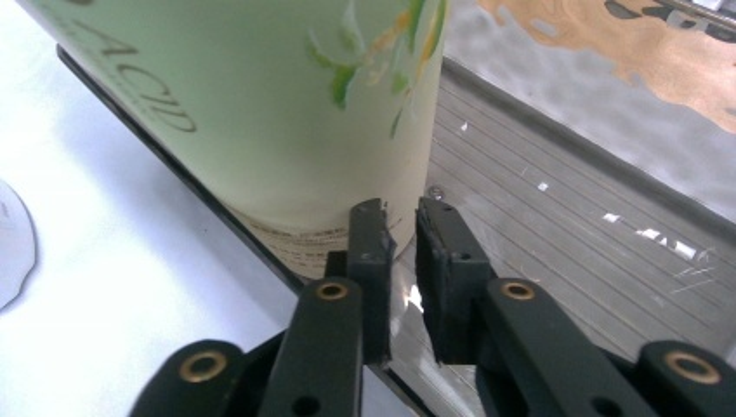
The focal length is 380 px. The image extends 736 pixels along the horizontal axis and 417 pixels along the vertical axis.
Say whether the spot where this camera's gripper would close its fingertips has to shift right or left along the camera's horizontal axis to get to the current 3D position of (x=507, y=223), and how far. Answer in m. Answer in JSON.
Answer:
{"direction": "right", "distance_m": 0.056}

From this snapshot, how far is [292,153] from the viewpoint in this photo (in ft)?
0.245

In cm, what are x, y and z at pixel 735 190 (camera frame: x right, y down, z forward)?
(15.2, -0.7, 15.5)

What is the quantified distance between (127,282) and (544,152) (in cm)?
21.3

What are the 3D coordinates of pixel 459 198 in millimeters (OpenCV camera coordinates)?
(44, -4, 182)

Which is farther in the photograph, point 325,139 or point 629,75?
point 629,75

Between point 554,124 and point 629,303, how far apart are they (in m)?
0.092

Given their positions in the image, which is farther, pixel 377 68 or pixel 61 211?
pixel 61 211

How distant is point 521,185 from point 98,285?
21.0cm

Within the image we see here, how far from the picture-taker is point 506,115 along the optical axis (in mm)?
199

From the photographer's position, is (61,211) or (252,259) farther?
(61,211)

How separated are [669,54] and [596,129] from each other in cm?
4.8

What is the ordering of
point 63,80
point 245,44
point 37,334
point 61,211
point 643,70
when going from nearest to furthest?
point 245,44 < point 643,70 < point 37,334 < point 61,211 < point 63,80

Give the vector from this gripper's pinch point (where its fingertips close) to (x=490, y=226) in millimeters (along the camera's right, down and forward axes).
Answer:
(48, 2, 62)

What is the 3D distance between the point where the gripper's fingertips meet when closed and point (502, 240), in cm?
7.9

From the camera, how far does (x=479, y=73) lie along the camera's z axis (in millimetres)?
210

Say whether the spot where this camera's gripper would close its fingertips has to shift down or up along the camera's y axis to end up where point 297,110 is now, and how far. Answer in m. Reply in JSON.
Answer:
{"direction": "up", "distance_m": 0.023}

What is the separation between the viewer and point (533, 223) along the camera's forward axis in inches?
6.84

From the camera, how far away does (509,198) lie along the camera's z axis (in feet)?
0.589

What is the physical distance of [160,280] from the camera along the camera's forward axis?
0.585ft

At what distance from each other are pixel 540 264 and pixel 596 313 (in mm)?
28

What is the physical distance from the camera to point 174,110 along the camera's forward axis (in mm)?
63

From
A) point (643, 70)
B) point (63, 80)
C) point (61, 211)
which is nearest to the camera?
point (643, 70)

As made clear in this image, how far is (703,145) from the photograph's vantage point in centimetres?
15.1

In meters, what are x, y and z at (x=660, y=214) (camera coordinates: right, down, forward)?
(0.133, 0.003, 0.170)

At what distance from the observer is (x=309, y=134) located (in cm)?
7.1
